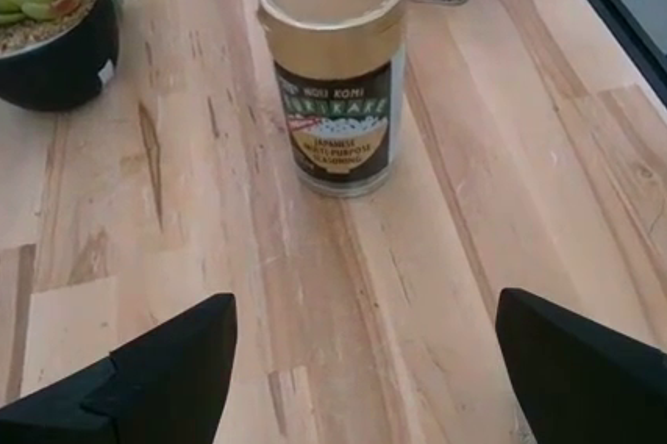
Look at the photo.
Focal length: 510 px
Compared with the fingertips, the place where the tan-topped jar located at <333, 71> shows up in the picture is higher.
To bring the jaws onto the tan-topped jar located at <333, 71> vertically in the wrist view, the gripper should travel 1.8 in up.
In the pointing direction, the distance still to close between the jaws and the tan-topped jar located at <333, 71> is 4.3 in.
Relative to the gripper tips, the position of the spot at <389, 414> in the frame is lower.
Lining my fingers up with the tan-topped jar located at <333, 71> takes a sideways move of 0.3 in left.
